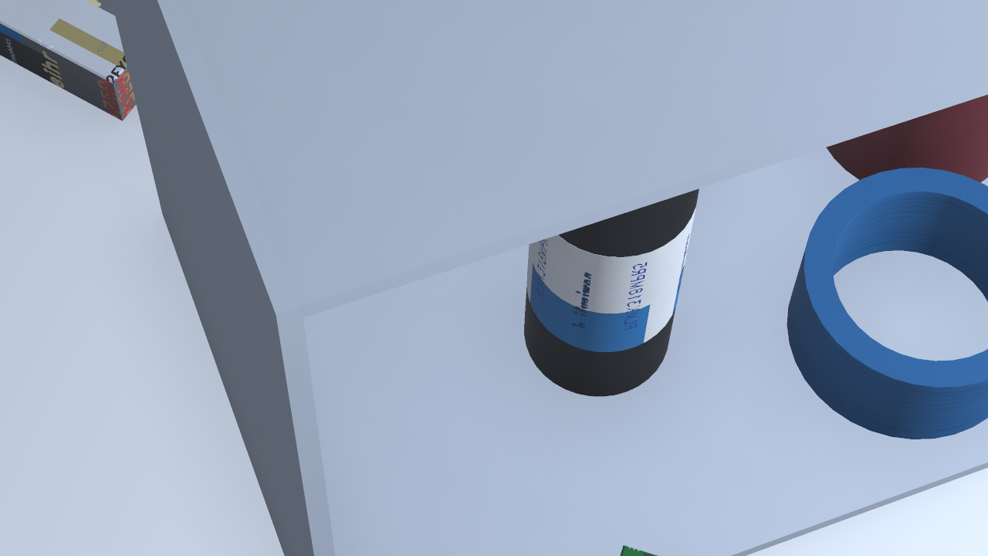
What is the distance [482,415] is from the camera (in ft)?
2.768

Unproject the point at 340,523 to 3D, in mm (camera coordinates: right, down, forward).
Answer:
(-60, 96, 820)

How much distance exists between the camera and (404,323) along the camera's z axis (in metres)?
0.863

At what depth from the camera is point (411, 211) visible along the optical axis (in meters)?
0.530

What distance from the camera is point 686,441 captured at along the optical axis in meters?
0.840

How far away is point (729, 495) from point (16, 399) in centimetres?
29.0

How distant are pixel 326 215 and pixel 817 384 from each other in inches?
14.35

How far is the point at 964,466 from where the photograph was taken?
83.7 cm

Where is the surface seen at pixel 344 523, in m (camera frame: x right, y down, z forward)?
(-0.058, 0.096, 0.820)

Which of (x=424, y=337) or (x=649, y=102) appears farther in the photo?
(x=424, y=337)

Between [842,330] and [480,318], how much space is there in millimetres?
150

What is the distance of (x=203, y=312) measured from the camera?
2.717 ft

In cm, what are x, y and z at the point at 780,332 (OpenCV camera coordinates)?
(11.8, 2.2, 86.4)

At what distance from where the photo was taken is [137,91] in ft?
2.582

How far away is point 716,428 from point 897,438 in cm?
7.3

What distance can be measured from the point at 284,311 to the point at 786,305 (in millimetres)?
395

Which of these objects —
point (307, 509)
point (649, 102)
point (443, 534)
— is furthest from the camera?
point (443, 534)

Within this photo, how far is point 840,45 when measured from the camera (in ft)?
1.828

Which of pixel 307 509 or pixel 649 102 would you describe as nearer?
pixel 649 102

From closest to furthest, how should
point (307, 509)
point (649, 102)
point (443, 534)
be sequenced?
point (649, 102)
point (307, 509)
point (443, 534)

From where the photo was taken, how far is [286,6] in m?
0.560

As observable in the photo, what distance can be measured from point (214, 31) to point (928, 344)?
1.339 ft

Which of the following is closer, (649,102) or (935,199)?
(649,102)
